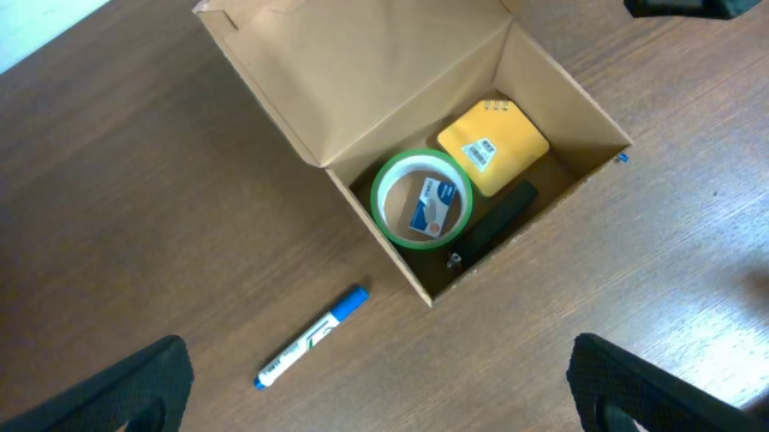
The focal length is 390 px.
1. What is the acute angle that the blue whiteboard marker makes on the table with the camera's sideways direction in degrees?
41°.
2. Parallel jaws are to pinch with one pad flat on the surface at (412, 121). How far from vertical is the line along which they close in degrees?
88°.
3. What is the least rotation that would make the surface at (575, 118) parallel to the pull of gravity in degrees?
1°.
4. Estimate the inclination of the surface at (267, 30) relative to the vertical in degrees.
80°.
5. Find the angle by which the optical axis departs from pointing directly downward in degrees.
11°.
